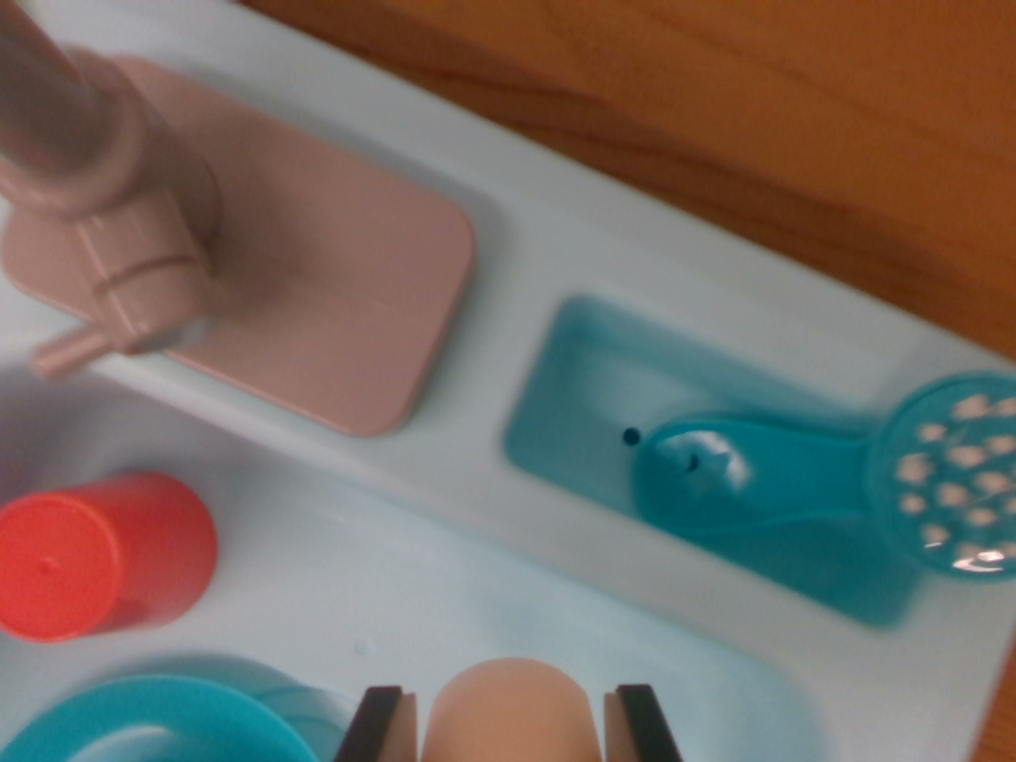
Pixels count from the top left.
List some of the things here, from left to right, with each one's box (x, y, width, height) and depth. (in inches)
- red cup: [0, 473, 217, 170], 8.1 in
- toy sink: [0, 0, 1016, 762], 7.8 in
- teal bowl: [0, 676, 319, 86], 9.7 in
- brown toy faucet: [0, 0, 221, 379], 5.4 in
- teal toy brush: [633, 373, 383, 206], 7.4 in

